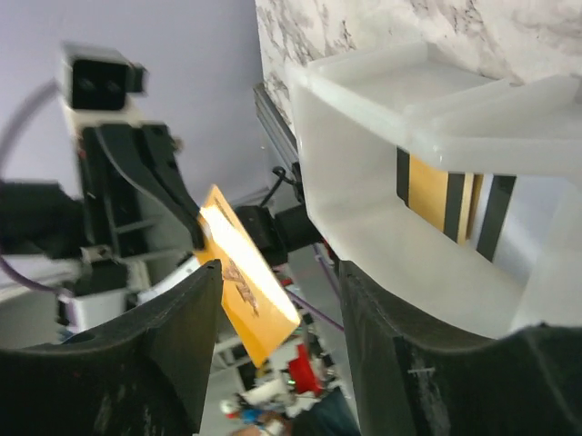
The side-to-side move that centers the gripper on the yellow card at [259, 309] is 1 centimetre left.
